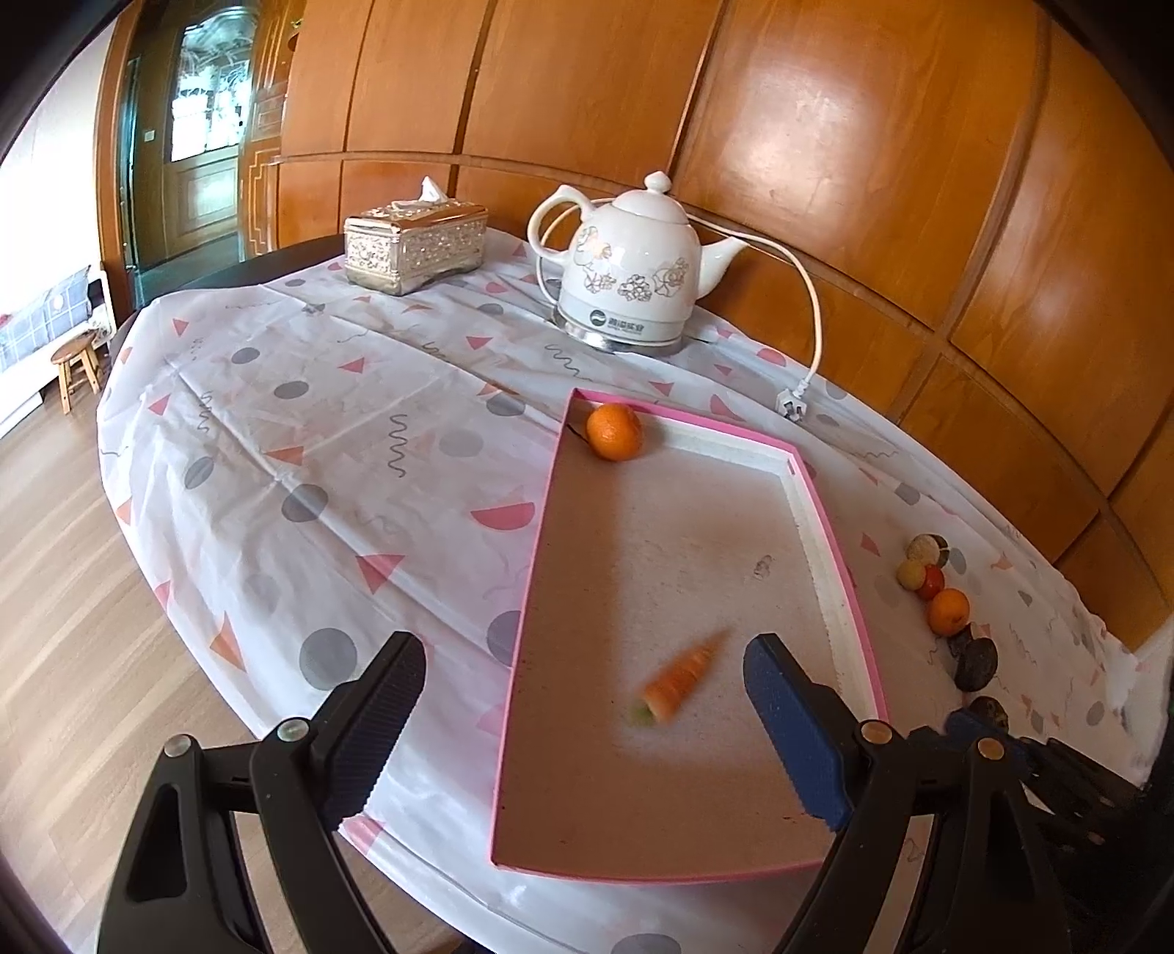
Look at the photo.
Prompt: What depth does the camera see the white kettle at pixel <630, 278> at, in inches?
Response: The depth is 15.5 in.

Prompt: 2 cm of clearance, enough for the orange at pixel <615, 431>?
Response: no

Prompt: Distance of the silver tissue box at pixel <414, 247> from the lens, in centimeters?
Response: 44.1 cm or so.

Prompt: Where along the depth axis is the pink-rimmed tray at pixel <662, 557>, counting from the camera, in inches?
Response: 10.2 in.

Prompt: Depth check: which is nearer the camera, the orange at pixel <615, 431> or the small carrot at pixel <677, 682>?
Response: It's the small carrot.

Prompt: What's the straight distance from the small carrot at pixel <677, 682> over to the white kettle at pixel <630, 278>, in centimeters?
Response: Somewhere around 36.2 cm.

